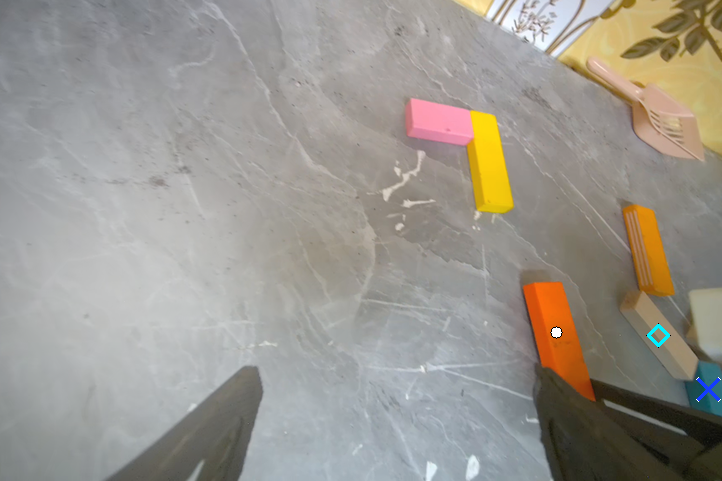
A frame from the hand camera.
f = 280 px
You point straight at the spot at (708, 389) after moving 11 inches to the right and 6 inches down.
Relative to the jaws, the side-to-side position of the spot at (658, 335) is 9 inches to the right.
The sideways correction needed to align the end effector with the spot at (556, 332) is 5 inches to the right.
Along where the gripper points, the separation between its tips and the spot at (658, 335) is 5 inches.
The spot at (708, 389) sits 10 inches from the camera.
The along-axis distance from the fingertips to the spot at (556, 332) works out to 4 inches.
